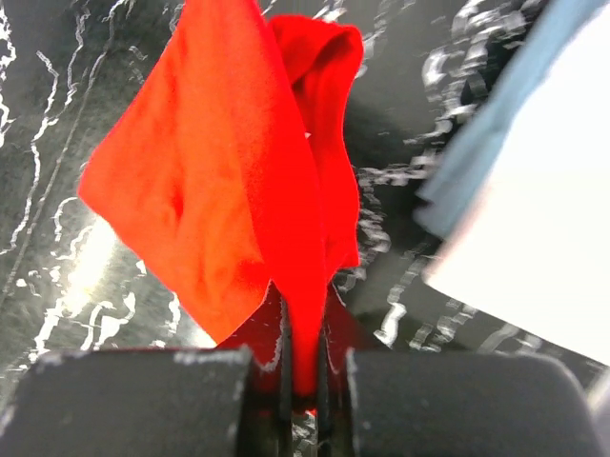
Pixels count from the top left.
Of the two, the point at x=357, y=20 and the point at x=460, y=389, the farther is the point at x=357, y=20.
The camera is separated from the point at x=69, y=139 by 29 cm.
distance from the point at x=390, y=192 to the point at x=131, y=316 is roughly 24 cm
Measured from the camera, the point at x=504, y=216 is 23 cm away.
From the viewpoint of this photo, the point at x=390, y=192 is 31 cm away.
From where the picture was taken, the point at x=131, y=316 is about 32 cm away.
